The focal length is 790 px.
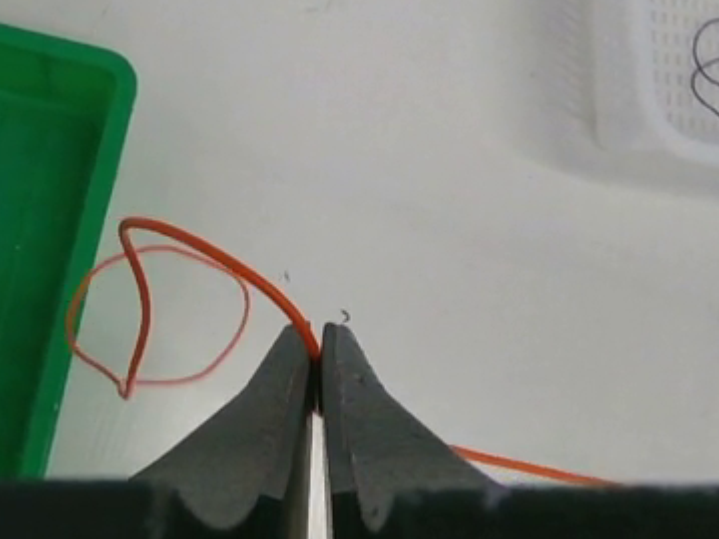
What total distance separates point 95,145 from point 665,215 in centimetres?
38.9

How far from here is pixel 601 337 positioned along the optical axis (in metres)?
0.532

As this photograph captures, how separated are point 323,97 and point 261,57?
0.155 ft

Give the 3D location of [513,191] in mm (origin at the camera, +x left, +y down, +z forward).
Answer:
(-99, -52, 532)

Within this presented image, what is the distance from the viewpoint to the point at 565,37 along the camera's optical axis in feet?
1.860

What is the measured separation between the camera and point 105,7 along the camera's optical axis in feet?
1.569

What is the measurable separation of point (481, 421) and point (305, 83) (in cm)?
24.2

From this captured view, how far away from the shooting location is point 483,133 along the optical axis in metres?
0.534

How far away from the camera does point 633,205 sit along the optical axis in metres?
0.558

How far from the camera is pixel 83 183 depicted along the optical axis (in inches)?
17.77

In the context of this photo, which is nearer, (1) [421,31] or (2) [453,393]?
(2) [453,393]

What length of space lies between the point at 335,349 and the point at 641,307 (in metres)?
0.461

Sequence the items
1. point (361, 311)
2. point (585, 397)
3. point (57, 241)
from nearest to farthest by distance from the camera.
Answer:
point (57, 241) → point (361, 311) → point (585, 397)

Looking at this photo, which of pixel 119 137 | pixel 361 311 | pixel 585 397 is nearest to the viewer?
pixel 119 137

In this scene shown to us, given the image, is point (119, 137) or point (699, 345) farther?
point (699, 345)

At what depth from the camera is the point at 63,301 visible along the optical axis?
15.15 inches

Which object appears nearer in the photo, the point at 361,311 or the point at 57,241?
the point at 57,241

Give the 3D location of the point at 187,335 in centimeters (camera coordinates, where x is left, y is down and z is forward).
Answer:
(10.4, 3.9, 45.4)

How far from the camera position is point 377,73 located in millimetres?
520

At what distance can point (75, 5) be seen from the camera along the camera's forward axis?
47.3cm

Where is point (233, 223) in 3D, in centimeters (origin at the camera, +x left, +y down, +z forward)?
(8.0, -2.8, 47.4)

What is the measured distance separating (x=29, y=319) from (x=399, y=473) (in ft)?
1.307

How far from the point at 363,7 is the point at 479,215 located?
0.160m
